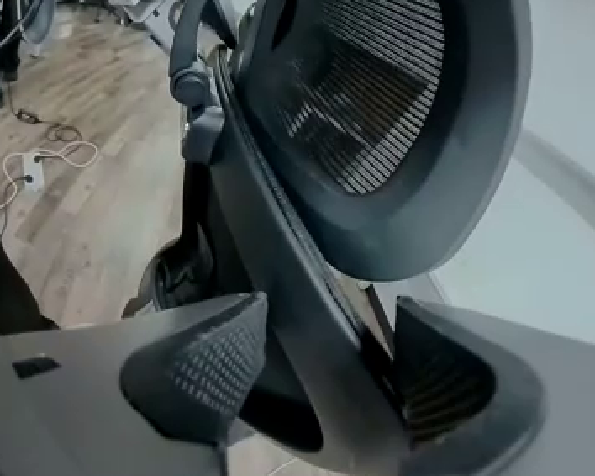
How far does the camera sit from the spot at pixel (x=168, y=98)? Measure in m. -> Approx. 1.969 meters
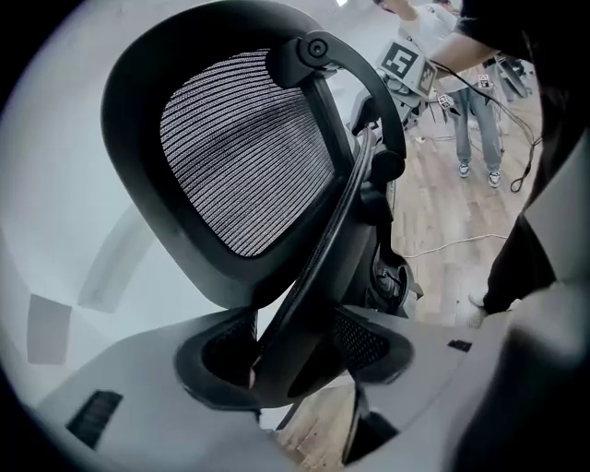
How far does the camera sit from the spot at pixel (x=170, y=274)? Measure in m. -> Approx. 0.578 meters
